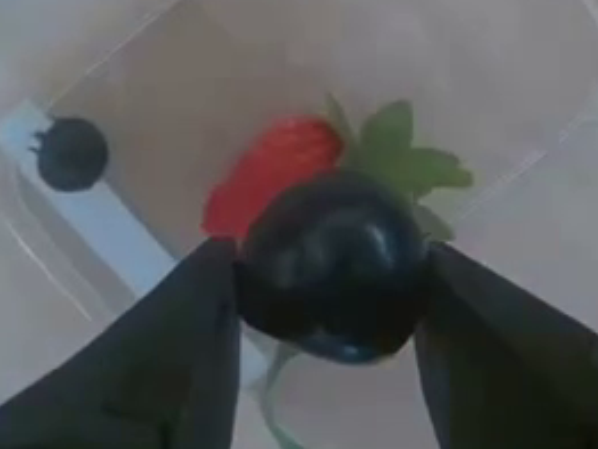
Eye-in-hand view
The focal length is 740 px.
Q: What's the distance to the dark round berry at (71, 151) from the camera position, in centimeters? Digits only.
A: 15.9
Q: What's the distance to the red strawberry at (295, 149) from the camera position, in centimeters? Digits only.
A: 15.5
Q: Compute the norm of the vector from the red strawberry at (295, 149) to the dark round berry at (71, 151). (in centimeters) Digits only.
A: 4.8
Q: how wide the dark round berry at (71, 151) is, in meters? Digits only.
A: 0.015
